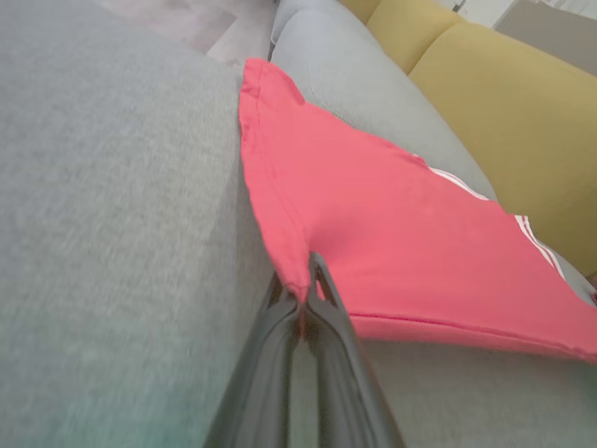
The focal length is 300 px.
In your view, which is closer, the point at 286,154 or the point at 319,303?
the point at 319,303

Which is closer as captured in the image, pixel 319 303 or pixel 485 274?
pixel 319 303

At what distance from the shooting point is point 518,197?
739 millimetres

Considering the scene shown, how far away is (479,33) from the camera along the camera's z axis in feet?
3.907

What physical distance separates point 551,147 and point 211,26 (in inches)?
63.20

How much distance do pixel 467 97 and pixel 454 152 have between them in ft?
1.582

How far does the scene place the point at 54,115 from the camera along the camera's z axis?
0.495 feet

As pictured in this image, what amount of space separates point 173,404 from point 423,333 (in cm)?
10.8

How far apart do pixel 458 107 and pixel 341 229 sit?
1.132 metres

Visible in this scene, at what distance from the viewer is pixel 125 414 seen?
9.0 centimetres

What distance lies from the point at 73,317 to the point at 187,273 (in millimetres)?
42

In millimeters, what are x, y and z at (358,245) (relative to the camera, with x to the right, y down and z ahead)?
(34, 12, 171)

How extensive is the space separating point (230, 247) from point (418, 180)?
20.0 centimetres

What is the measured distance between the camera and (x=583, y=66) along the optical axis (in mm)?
1025

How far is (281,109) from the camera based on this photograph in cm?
26.4

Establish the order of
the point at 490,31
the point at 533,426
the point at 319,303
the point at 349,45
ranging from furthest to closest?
the point at 490,31, the point at 349,45, the point at 533,426, the point at 319,303

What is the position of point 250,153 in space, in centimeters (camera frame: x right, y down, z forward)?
(-3.0, -4.4, 19.2)

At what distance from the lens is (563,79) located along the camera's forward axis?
783 mm

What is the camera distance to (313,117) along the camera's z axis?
27.9 cm

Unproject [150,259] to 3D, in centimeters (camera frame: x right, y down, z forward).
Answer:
(-6.1, 1.5, 12.5)

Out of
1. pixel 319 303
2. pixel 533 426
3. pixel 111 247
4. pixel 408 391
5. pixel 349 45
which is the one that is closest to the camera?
pixel 319 303

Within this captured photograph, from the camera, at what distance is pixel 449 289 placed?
0.175 m

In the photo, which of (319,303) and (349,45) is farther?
(349,45)
